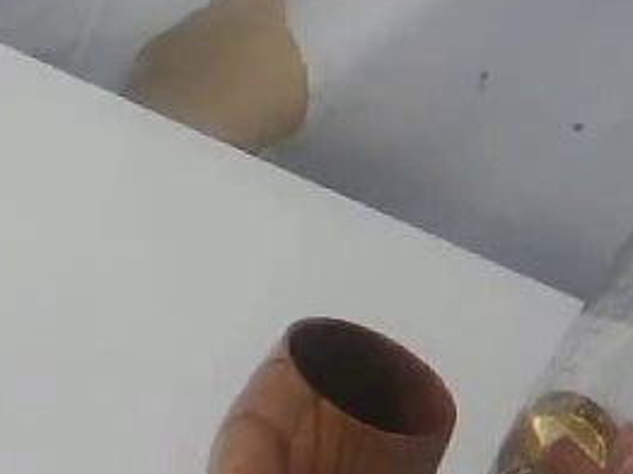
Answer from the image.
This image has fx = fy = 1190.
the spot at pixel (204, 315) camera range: 54.8 cm
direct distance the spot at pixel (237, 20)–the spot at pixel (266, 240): 17.6 cm
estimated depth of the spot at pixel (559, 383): 47.1 cm
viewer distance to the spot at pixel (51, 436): 42.2 cm
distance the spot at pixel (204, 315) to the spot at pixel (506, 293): 25.9 cm
